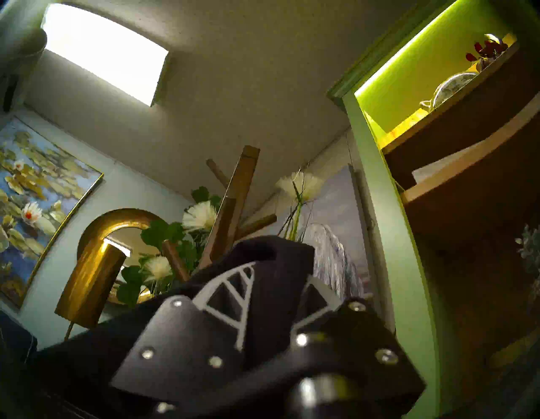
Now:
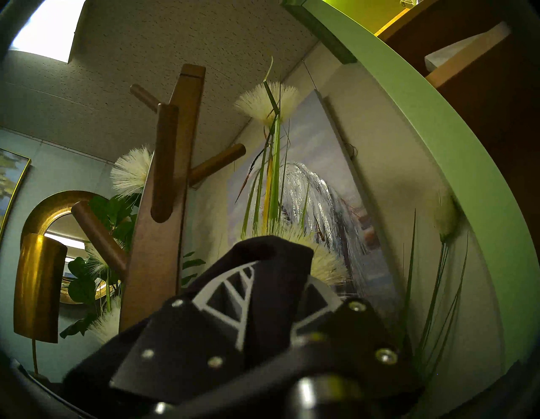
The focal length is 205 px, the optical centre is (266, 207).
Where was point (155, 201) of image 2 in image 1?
[213, 249]
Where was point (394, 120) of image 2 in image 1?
hidden
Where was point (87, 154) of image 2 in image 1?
[155, 180]
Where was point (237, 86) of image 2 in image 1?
[287, 148]
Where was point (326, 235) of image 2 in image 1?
[335, 291]
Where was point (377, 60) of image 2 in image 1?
[374, 173]
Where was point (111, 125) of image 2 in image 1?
[180, 162]
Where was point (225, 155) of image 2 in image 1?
[262, 221]
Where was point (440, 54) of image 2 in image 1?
[426, 170]
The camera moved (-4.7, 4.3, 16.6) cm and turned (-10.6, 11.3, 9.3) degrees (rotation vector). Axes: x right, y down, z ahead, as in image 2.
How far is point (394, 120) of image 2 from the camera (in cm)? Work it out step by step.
In image 1: hidden, so can't triangulate
Estimated depth ~ 55.4 cm
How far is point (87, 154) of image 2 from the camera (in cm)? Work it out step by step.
In image 1: (155, 180)
Lens distortion: too large to triangulate
Estimated depth ~ 138.9 cm
